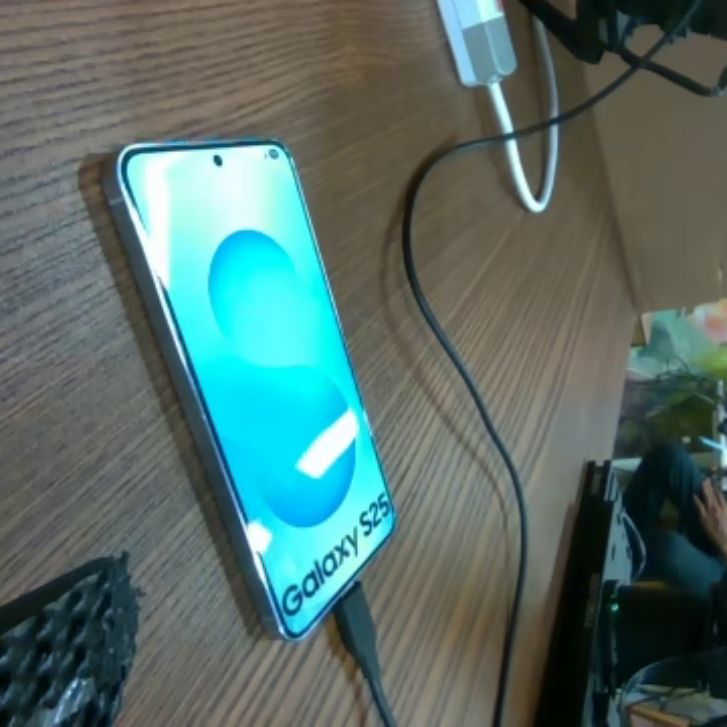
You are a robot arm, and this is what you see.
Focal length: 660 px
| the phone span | 14.3 cm |
